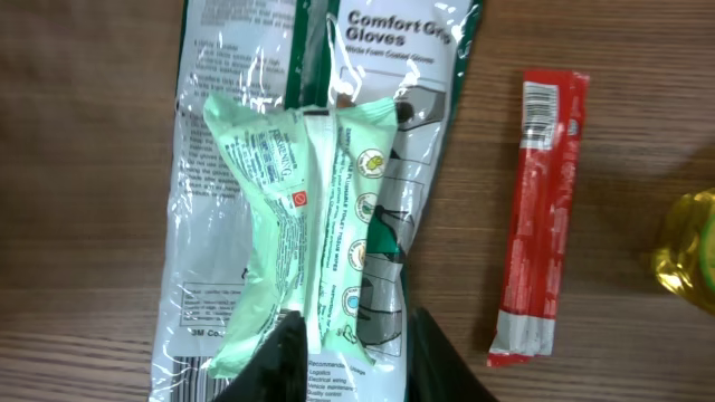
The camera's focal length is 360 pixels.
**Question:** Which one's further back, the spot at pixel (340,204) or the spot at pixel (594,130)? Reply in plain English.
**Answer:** The farther one is the spot at pixel (594,130).

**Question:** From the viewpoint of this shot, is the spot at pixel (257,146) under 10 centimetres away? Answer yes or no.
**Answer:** No.

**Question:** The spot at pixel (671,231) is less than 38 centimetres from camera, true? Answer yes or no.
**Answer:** Yes.

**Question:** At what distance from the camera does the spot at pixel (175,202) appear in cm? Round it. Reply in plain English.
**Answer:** 17 centimetres from the camera.

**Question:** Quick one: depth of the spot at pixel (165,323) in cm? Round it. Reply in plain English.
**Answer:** The camera is 18 centimetres from the spot at pixel (165,323).

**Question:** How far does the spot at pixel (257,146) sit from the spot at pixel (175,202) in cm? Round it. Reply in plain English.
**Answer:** ~6 centimetres

